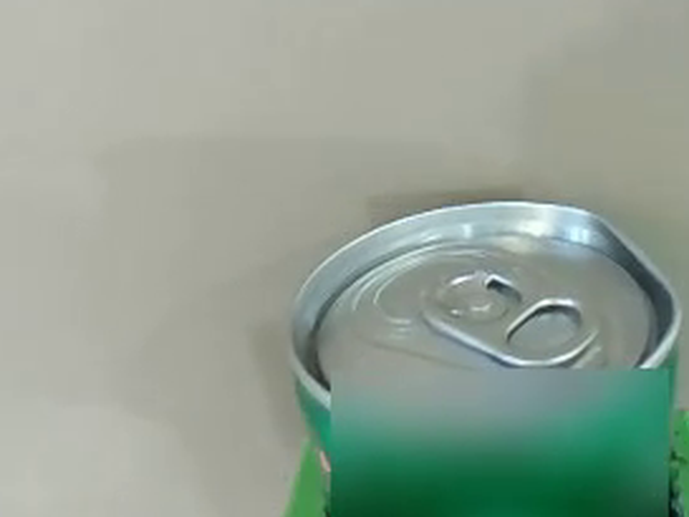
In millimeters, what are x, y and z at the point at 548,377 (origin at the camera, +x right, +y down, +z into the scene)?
(26, 15, 113)

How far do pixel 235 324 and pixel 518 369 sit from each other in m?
0.065

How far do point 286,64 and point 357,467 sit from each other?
0.060 metres

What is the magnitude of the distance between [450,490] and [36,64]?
94 mm

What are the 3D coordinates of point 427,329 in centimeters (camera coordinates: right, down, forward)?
(1.1, 1.0, 12.3)

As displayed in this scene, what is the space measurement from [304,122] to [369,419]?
5.0 centimetres

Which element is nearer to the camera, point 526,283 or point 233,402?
point 526,283

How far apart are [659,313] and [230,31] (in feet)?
0.247

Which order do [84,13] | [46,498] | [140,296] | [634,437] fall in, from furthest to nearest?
[46,498] → [140,296] → [84,13] → [634,437]

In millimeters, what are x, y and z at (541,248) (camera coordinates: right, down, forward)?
(29, -1, 132)

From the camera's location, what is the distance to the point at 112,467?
7.61 inches

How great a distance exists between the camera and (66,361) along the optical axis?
0.583 ft

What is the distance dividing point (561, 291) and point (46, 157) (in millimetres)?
90

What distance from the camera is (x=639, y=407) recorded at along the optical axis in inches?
4.34

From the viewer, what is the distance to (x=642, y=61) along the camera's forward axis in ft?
0.408

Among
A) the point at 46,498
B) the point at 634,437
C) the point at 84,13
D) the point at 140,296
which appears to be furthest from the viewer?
the point at 46,498

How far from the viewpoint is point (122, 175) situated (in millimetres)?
151

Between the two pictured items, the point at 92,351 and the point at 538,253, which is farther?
the point at 92,351

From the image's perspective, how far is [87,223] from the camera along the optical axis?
0.520 feet

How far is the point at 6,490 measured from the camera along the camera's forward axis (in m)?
0.206

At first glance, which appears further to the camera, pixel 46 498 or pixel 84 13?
pixel 46 498

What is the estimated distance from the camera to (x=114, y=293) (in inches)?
6.52

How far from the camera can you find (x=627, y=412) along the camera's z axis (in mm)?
110
